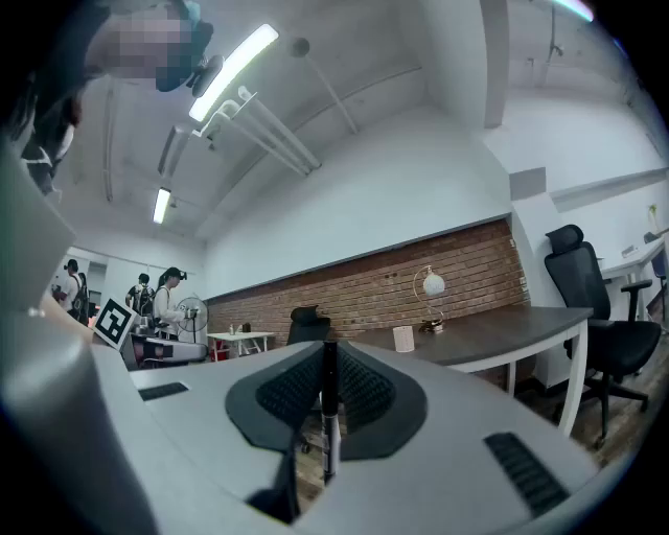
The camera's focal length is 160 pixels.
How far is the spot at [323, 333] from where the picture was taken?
133.8 cm
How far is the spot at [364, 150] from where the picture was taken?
162.5 cm
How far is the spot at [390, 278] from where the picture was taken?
134.3 cm
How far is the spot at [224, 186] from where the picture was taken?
238.0 cm
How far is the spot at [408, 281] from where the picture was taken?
126.0 cm
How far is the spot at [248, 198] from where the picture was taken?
270.4 cm
